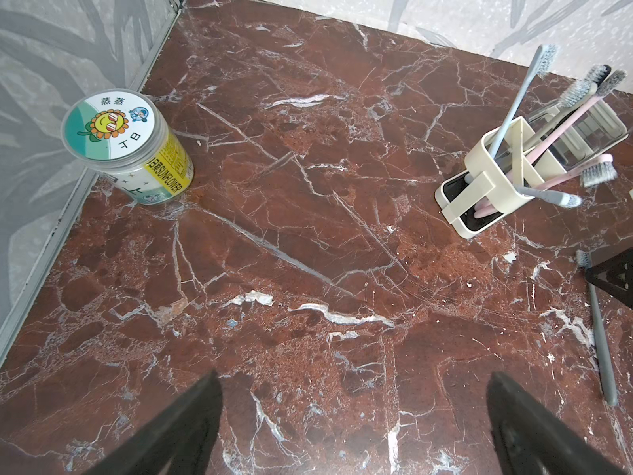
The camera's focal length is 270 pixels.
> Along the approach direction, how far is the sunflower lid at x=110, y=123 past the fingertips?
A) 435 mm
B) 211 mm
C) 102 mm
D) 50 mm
B
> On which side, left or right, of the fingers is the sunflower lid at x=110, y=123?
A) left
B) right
A
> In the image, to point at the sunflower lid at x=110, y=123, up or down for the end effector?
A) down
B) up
B
